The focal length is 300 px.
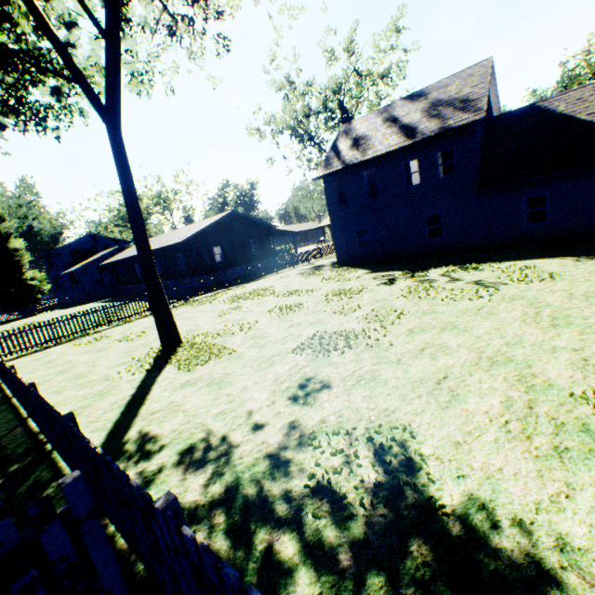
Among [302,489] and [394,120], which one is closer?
[302,489]

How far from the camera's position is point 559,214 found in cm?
1507

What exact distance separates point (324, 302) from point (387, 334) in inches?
195

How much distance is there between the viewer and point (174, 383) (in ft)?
23.7

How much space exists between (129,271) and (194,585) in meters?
41.2

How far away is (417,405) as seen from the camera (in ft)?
14.8

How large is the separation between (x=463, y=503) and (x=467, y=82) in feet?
78.1

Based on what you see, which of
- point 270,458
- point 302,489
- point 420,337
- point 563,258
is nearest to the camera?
point 302,489

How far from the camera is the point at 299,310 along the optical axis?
11.7 m

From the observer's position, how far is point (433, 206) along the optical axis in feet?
60.8

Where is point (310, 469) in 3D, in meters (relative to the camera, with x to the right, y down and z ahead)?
(0.17, 2.14, 3.72)

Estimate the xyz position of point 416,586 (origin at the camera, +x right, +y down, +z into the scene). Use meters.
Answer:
(0.93, 2.26, 2.33)

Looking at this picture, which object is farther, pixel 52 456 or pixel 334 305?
pixel 334 305

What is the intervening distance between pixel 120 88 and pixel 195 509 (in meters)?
10.6

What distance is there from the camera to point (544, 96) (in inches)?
2985

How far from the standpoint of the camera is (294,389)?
227 inches

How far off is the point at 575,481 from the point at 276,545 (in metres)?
2.97

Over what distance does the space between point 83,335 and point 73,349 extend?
3.10 m

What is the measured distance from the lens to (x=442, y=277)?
41.0ft

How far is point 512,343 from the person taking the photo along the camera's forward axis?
580 centimetres

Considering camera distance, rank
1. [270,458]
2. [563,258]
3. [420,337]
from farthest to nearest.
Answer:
[563,258] > [420,337] > [270,458]

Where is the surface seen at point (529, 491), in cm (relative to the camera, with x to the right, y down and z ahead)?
(225, 188, 289)

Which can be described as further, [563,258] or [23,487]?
[563,258]
